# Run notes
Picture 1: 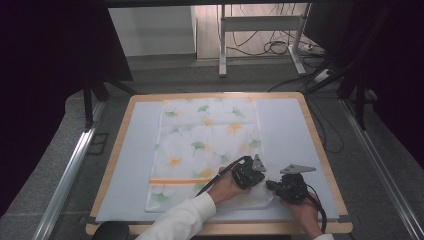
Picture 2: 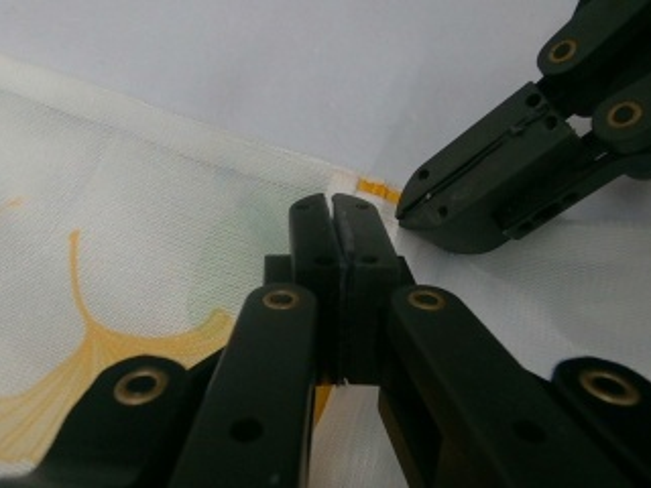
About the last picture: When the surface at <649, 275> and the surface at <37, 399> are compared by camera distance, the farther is the surface at <649, 275>.
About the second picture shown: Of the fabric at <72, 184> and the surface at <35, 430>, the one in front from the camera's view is the surface at <35, 430>.
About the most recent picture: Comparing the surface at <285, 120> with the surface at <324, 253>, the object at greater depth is the surface at <285, 120>.
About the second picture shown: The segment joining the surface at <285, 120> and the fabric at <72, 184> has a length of 64 mm.
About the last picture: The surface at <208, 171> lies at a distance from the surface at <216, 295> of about 37 mm.
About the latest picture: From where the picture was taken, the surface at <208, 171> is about 125 mm away.
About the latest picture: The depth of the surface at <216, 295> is 110 mm.
